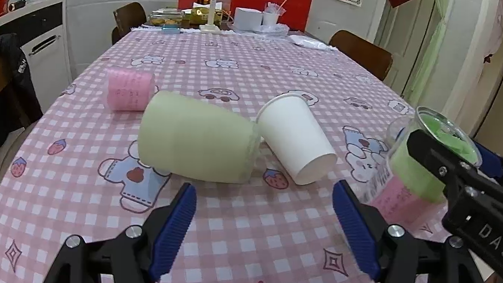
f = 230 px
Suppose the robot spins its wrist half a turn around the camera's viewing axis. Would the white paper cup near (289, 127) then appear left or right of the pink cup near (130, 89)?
left

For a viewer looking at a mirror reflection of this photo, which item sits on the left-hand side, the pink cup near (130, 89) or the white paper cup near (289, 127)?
the white paper cup

